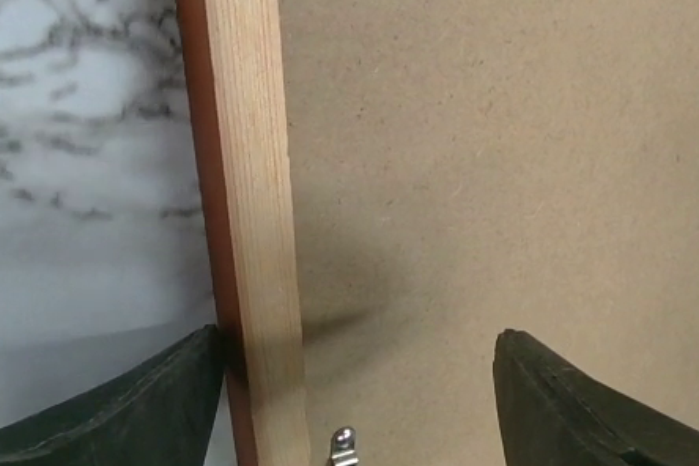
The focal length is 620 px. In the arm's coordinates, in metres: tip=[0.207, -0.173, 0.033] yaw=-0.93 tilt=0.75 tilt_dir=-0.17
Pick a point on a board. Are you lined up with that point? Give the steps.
Board: at (558, 120)
Going straight down, the gripper lands at: (324, 318)
Error right in the image ≈ 0.079 m
Error up in the image ≈ 0.046 m
Image right, in the arm's axes = (cos(yaw), sin(yaw)) = (cos(-0.93), sin(-0.93)) = (0.598, -0.802)
Image up, in the arm's axes = (-sin(yaw), cos(yaw)) = (0.802, 0.598)
Move = error right × image right + error up × image up = 0.079 × (0.598, -0.802) + 0.046 × (0.802, 0.598) = (0.084, -0.036) m
Target = tip + move = (0.207, -0.173) + (0.084, -0.036) = (0.291, -0.209) m
Distance to move = √(0.084² + (-0.036)²) = 0.091 m
Lined up (within 0.02 m)? 0.091 ≥ 0.02, so no
